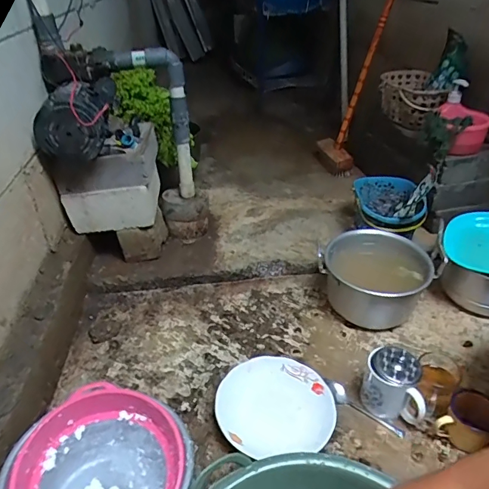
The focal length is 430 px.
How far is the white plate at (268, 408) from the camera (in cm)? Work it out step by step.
Edge pixels: (214, 407), (336, 407)
Physical size ≈ 20.8 cm
Size in pixels = 336 - 214 = 122 px
Depth = focal length * physical size / size in pixels = 430 * 20.8 / 122 = 73.3 cm
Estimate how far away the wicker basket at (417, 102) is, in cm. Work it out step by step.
Edge pixels: (379, 92), (448, 92)
Physical size ≈ 20.5 cm
Size in pixels = 448 - 379 = 69 px
Depth = focal length * physical size / size in pixels = 430 * 20.5 / 69 = 127.8 cm
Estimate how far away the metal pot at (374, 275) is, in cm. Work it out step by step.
Edge pixels: (317, 262), (446, 262)
Physical size ≈ 27.7 cm
Size in pixels = 446 - 317 = 129 px
Depth = focal length * physical size / size in pixels = 430 * 27.7 / 129 = 92.3 cm
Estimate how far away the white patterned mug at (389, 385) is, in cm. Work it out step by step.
Edge pixels: (392, 346), (392, 421)
Physical size ≈ 12.8 cm
Size in pixels = 421 - 346 = 75 px
Depth = focal length * physical size / size in pixels = 430 * 12.8 / 75 = 73.4 cm
